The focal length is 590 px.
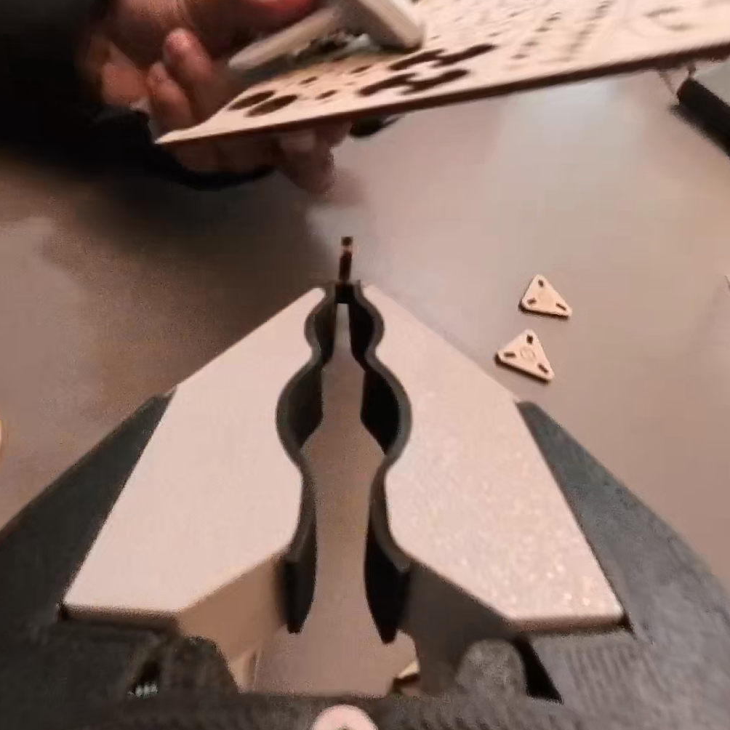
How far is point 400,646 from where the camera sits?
204mm

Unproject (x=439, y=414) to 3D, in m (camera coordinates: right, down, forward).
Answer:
(0.012, 0.008, 0.093)

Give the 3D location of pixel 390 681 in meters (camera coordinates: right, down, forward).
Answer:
(0.008, 0.103, 0.197)

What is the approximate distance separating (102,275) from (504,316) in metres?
0.197

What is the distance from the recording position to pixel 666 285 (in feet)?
1.176

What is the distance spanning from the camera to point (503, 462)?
85 mm

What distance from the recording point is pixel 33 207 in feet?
0.868

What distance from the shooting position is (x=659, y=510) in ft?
0.869

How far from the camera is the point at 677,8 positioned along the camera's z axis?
124 millimetres

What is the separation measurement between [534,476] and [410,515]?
1.9 cm

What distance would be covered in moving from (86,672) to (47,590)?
0.039ft

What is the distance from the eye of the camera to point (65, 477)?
0.080 meters

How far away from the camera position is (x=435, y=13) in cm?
20.1

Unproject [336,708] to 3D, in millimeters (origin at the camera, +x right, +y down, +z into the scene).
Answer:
(-3, 31, 54)

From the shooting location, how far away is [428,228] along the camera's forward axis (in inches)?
13.02

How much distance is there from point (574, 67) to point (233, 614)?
0.117 metres
